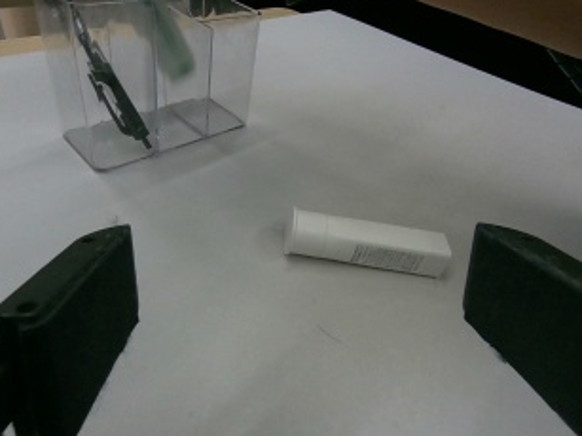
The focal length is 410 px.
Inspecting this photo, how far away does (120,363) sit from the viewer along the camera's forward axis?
168 mm

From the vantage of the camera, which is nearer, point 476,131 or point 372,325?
point 372,325

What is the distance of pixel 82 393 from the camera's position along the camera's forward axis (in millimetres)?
66

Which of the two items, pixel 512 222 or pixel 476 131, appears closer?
pixel 512 222

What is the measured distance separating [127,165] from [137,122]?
3.2 centimetres

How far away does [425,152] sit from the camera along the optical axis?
353 millimetres

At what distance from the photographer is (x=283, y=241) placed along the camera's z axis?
0.240 meters

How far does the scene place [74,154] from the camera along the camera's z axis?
26.8 cm

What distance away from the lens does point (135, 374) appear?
16.6cm

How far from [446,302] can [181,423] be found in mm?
149

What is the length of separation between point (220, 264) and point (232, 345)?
49mm

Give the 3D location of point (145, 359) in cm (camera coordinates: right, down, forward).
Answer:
(-6.2, 6.0, 17.1)

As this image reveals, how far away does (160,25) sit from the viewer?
0.732ft

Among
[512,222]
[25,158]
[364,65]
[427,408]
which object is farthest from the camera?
[364,65]

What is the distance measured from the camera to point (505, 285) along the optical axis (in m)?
0.090

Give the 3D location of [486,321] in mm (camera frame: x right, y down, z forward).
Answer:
(45, 24, 97)

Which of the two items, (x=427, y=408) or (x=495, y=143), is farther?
(x=495, y=143)

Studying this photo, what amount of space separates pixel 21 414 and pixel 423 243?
0.669 ft

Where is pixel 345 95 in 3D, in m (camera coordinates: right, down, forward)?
(0.054, -0.122, 0.414)

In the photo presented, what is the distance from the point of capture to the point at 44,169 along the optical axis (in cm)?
25.0

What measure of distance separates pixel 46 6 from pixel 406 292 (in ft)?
0.817

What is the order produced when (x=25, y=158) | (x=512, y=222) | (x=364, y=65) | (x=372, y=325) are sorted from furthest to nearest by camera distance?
(x=364, y=65) > (x=512, y=222) > (x=25, y=158) > (x=372, y=325)

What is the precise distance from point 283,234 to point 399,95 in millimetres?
263
